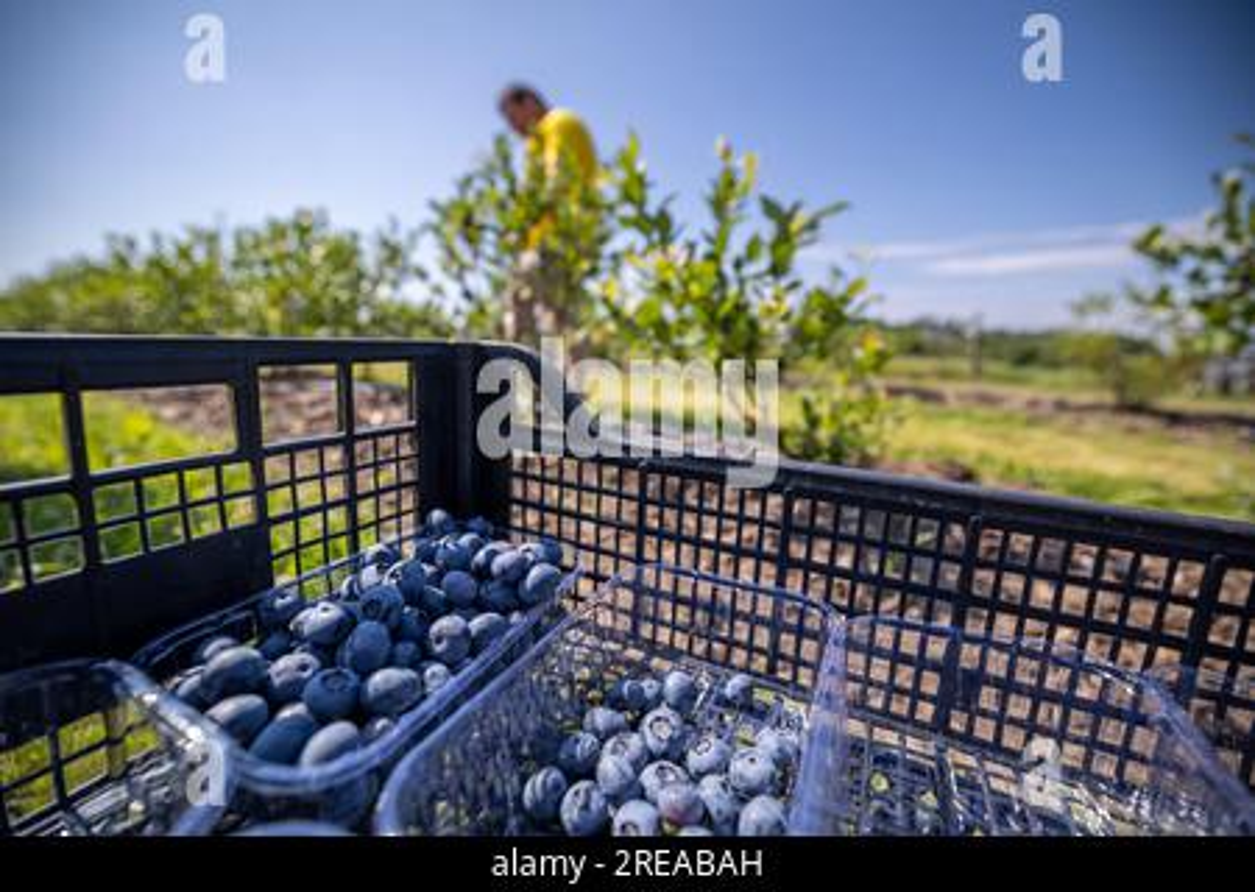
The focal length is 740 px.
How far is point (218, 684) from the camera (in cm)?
106.9
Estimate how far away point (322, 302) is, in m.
4.734
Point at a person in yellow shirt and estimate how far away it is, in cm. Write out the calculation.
Location: (536, 263)
Edge pixels: (534, 344), (548, 104)
Size in pixels = sqrt((548 - 534)**2 + (344 - 104)**2) = 240 px
True size ~ 111.7 cm
Distance = focal length * true size / size in pixels = 740 * 111.7 / 240 = 344.4 cm
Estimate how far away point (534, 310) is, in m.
3.462
